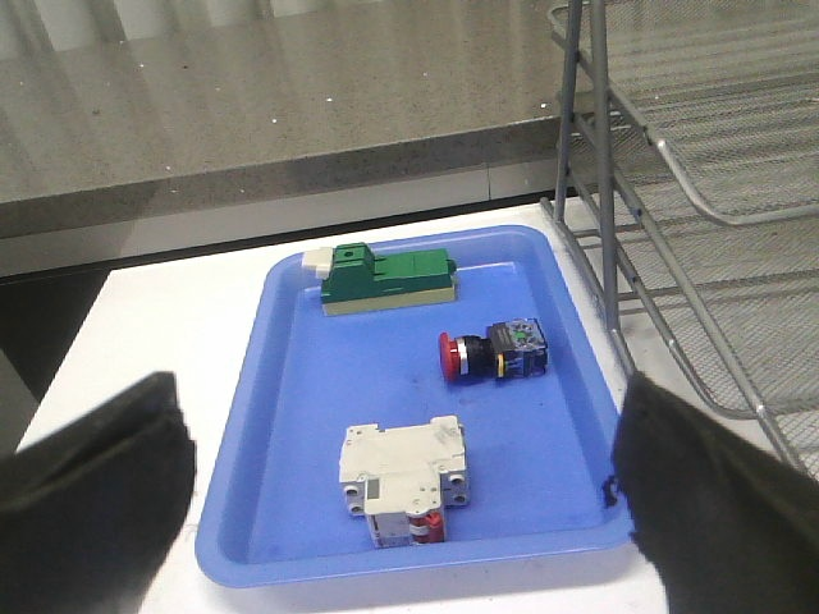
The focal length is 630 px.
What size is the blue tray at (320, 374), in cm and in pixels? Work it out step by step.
Real size ≈ 25.4 cm
Edges: (227, 421), (603, 382)
Apparent size = sqrt((603 - 227)^2 + (421 - 382)^2) = 378 px
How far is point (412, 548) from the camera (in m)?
0.339
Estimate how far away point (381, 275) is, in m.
0.541
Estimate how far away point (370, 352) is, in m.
0.513
